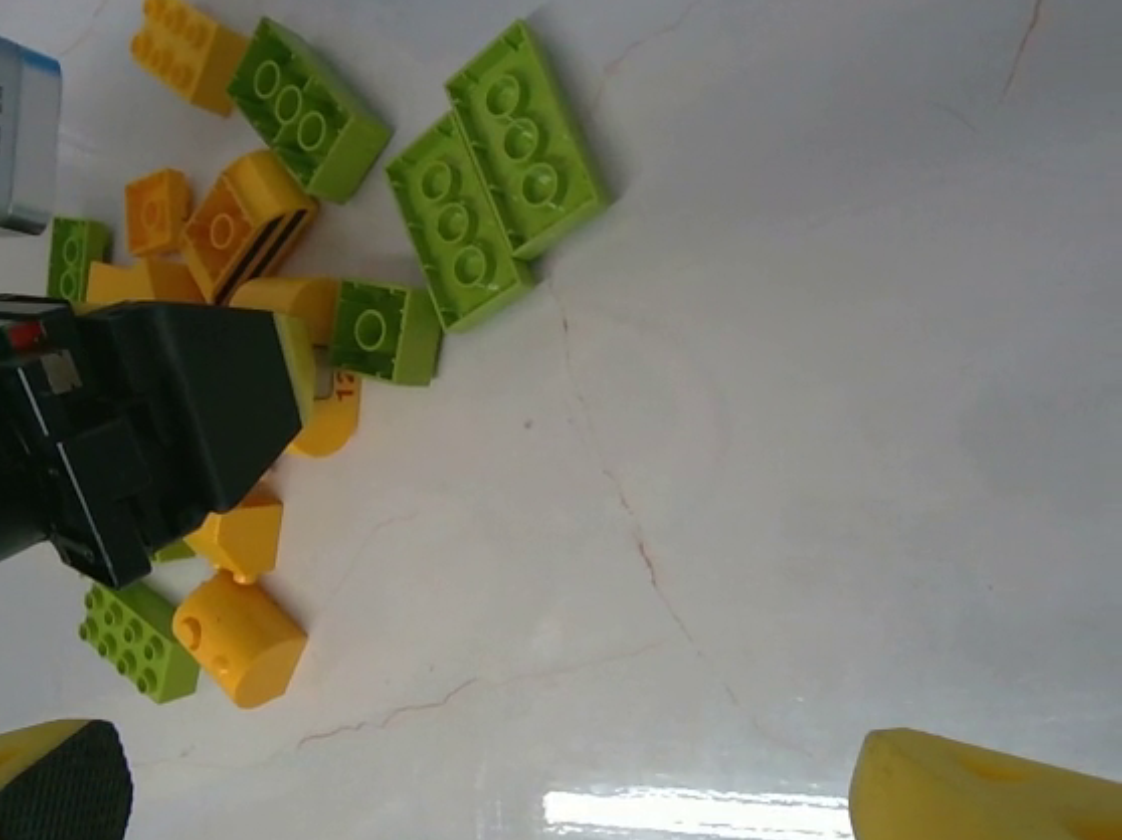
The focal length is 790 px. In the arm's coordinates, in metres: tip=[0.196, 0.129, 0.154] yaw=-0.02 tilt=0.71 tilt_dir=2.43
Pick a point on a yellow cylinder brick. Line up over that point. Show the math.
Yellow cylinder brick: at (238, 636)
Spot straight below the gripper: (777, 587)
Error right in the picture ≈ -0.192 m
Error up in the picture ≈ -0.036 m
Picture right, in the arm's axes = (cos(yaw), sin(yaw)) = (cos(-0.02), sin(-0.02)) = (1.000, -0.020)
Picture up, in the arm's axes = (-sin(yaw), cos(yaw)) = (0.020, 1.000)
Move = error right × picture right + error up × picture up = -0.192 × (1.000, -0.020) + (-0.036) × (0.020, 1.000) = (-0.193, -0.032) m
Goal = tip + move = (0.196, 0.129) + (-0.193, -0.032) = (0.003, 0.097) m
Length of the move = √((-0.193)² + (-0.032)²) = 0.196 m
Lined up already (within 0.02 m)? 0.196 ≥ 0.02, so no
